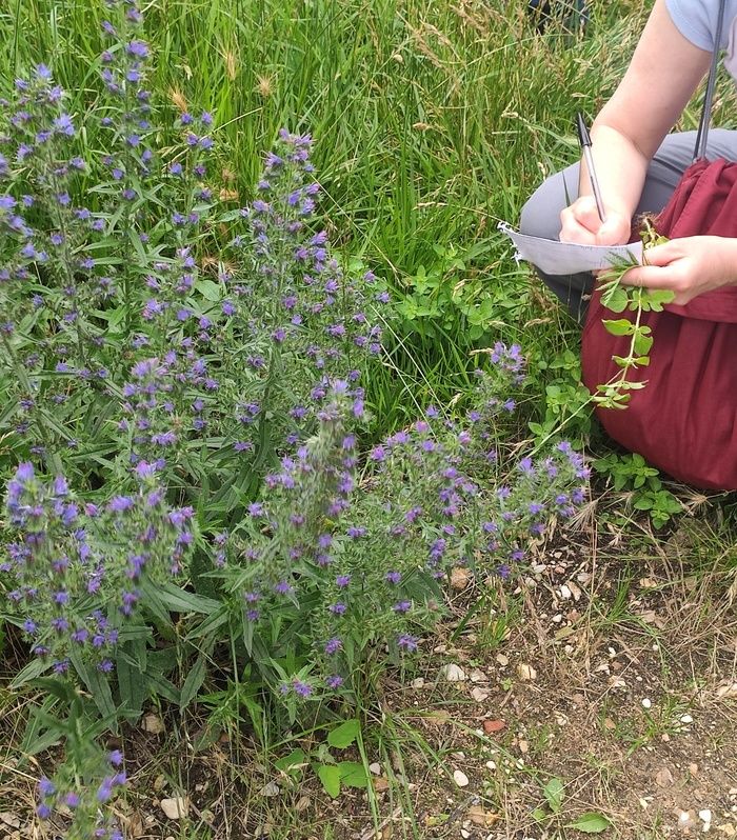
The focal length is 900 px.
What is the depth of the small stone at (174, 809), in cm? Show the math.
Opposite edges: (160, 808), (189, 808)
Real span: about 6.5 cm
Span in pixels = 189 - 160 = 29 px
Distance from the camera = focal length * real span / span in pixels = 900 * 6.5 / 29 = 201.7 cm
